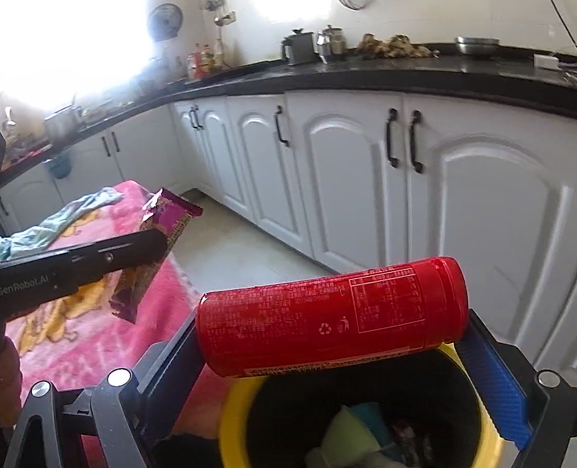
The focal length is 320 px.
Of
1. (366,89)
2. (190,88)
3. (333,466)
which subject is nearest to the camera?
(333,466)

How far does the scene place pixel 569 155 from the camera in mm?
315

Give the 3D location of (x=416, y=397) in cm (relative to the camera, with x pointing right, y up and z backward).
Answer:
(16.7, -22.6, -36.3)

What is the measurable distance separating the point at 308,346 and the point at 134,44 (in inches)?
100.20

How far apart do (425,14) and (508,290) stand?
954mm

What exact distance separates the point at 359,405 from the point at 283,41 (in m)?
1.41

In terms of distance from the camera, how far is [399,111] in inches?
21.69

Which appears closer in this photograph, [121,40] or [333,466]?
[333,466]

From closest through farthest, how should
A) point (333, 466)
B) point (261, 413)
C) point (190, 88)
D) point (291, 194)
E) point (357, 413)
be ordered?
point (261, 413) → point (333, 466) → point (357, 413) → point (291, 194) → point (190, 88)

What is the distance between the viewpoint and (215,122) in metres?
1.29

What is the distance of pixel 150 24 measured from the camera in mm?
1827

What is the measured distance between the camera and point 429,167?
21.98 inches

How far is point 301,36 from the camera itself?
1.24 meters

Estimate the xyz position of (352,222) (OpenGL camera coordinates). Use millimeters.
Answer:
(173, 32, -848)

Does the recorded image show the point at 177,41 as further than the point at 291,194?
Yes

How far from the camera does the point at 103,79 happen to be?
1800 mm

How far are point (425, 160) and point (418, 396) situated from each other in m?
0.43

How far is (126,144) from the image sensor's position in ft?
5.43

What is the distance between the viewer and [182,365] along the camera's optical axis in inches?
3.56

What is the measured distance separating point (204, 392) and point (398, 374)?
24.6 centimetres

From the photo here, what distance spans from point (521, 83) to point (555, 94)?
55mm

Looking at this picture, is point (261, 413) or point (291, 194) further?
point (291, 194)

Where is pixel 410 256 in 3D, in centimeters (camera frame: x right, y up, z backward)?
(29.4, -5.6, -72.4)
